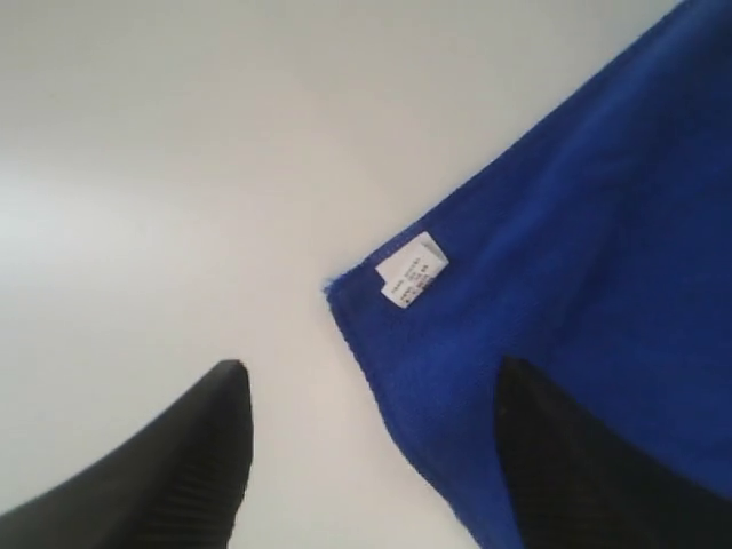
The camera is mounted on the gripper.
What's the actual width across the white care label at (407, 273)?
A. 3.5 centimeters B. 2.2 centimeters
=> B. 2.2 centimeters
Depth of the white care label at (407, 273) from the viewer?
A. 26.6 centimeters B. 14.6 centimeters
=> A. 26.6 centimeters
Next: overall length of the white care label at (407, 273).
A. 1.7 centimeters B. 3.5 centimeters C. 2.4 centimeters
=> B. 3.5 centimeters
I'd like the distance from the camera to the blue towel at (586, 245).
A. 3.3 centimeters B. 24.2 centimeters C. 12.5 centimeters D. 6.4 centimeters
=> B. 24.2 centimeters
